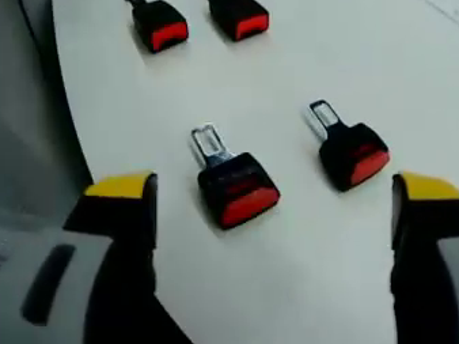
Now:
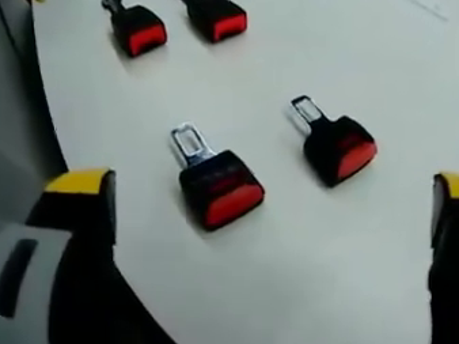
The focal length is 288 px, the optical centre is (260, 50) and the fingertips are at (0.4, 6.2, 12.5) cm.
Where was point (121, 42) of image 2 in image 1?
[142, 37]
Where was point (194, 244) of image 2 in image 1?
[210, 242]
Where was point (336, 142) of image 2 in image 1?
[351, 148]
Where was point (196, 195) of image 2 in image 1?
[213, 194]
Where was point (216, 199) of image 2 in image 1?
[233, 200]
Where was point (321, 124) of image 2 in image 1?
[337, 129]
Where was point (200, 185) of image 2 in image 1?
[217, 185]
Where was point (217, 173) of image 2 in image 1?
[235, 174]
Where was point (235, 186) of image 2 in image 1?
[252, 189]
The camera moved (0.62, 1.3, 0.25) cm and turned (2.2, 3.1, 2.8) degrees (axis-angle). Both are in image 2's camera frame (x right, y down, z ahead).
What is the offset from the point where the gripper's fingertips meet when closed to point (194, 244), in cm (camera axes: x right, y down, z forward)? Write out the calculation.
In image 1: (210, 242)
Lens distortion: too large to triangulate
Estimated depth ~ 16.4 cm
Right of the camera ~ -4.5 cm
Down from the camera ~ 13.5 cm
Offset = (right, down, depth) - fingertips = (-4.5, 13.5, 16.4) - (0.4, 6.2, 12.5) = (-4.9, 7.3, 3.9) cm
Is that point where the fingertips would close? no
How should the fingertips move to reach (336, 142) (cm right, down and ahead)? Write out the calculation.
In image 1: (351, 148)
Lens distortion: too large to triangulate
Estimated depth ~ 21.3 cm
Right of the camera ~ 6.0 cm
Down from the camera ~ 7.2 cm
Offset = (right, down, depth) - fingertips = (6.0, 7.2, 21.3) - (0.4, 6.2, 12.5) = (5.6, 1.0, 8.8) cm
Is that point where the fingertips would close? no
